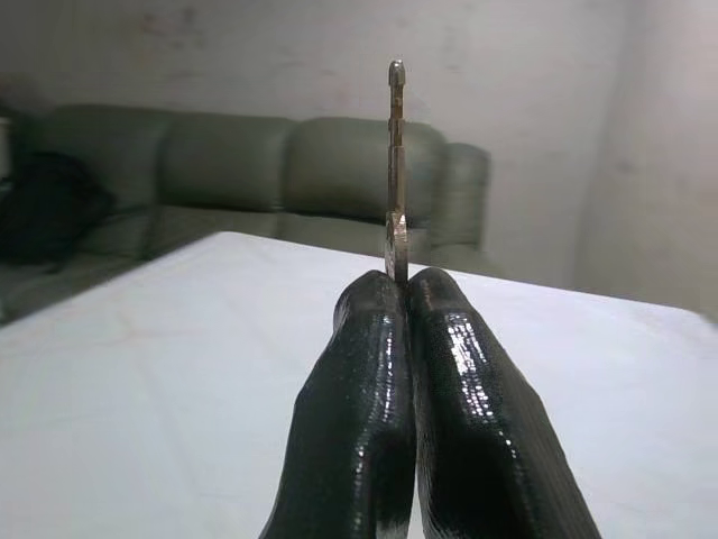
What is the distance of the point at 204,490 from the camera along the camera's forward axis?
10.89 inches

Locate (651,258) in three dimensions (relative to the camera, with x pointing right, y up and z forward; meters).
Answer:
(0.602, 0.006, 0.934)

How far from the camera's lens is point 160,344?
433 millimetres

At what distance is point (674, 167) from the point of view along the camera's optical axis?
0.89 m

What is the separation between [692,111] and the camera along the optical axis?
0.86m

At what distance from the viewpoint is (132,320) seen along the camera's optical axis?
0.47 meters

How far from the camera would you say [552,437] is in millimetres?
62

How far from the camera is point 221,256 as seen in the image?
30.90 inches

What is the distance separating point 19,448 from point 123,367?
3.99 inches

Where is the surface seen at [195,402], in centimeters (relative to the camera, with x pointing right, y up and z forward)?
(-12.5, -10.9, 35.5)

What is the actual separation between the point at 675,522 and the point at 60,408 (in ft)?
1.39

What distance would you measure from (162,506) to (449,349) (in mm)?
265

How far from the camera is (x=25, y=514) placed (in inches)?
9.96

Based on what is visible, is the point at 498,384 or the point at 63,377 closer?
the point at 498,384

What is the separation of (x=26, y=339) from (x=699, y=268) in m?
0.96

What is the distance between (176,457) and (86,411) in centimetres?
8.9

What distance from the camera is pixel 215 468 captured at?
0.29 m

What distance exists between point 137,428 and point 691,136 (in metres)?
1.00

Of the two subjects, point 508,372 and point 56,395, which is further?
point 56,395

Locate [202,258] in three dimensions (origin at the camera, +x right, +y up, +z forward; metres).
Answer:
(-0.257, 0.005, 0.762)

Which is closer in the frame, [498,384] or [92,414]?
[498,384]
